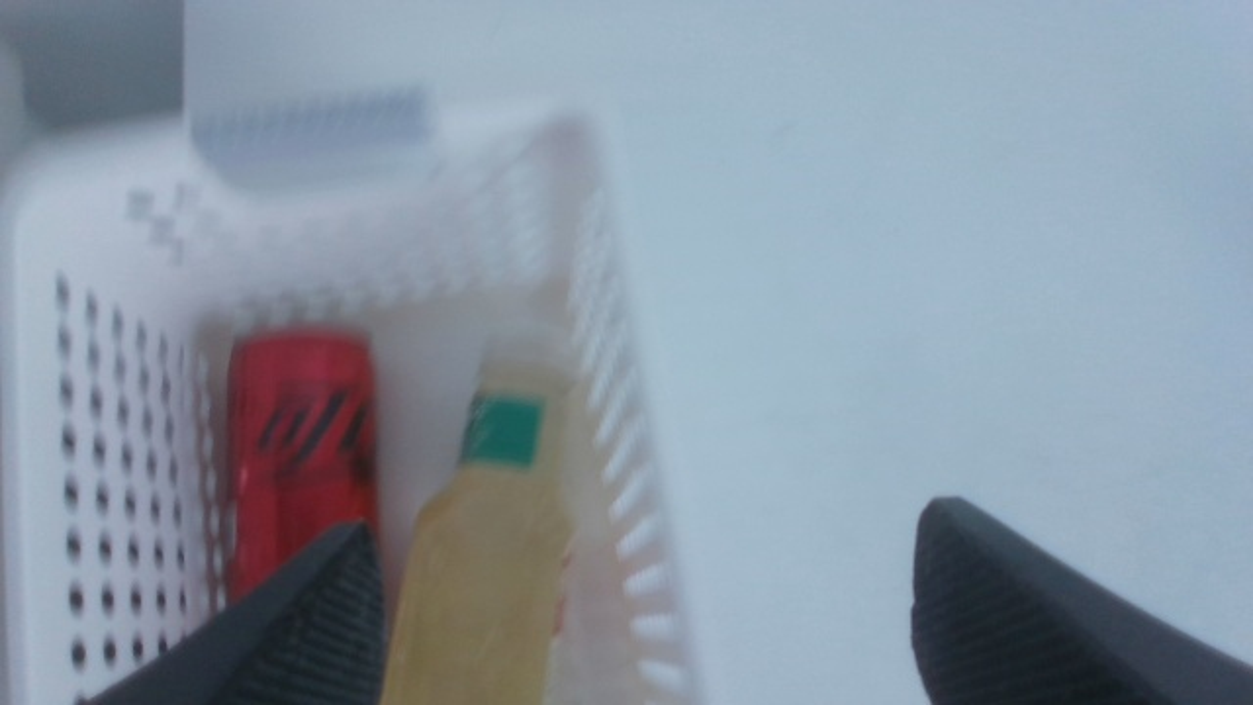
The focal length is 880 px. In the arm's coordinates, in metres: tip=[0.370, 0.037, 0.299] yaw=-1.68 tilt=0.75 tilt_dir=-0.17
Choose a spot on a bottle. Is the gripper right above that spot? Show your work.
Bottle: pixel (472, 545)
Spot straight below the gripper: (620, 652)
Error right in the picture ≈ -0.053 m
Error up in the picture ≈ 0.035 m
Picture right, in the arm's axes = (cos(yaw), sin(yaw)) = (cos(-1.68), sin(-1.68)) = (-0.109, -0.994)
Picture up, in the arm's axes = (-sin(yaw), cos(yaw)) = (0.994, -0.109)
Move = error right * picture right + error up * picture up = -0.053 * (-0.109, -0.994) + 0.035 * (0.994, -0.109) = (0.041, 0.049) m
Target = tip + move = (0.370, 0.037) + (0.041, 0.049) = (0.411, 0.086) m
Length of the move = sqrt(0.041^2 + 0.049^2) = 0.064 m
Lined up (within 0.02 m)? 0.064 >= 0.02, so no
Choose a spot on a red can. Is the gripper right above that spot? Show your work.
Red can: pixel (302, 371)
Spot straight below the gripper: (620, 652)
Error right in the picture ≈ -0.119 m
Error up in the picture ≈ 0.103 m
Picture right, in the arm's axes = (cos(yaw), sin(yaw)) = (cos(-1.68), sin(-1.68)) = (-0.109, -0.994)
Picture up, in the arm's axes = (-sin(yaw), cos(yaw)) = (0.994, -0.109)
Move = error right * picture right + error up * picture up = -0.119 * (-0.109, -0.994) + 0.103 * (0.994, -0.109) = (0.115, 0.107) m
Target = tip + move = (0.370, 0.037) + (0.115, 0.107) = (0.485, 0.144) m
Length of the move = sqrt(0.115^2 + 0.107^2) = 0.157 m
Lined up (within 0.02 m)? 0.157 >= 0.02, so no
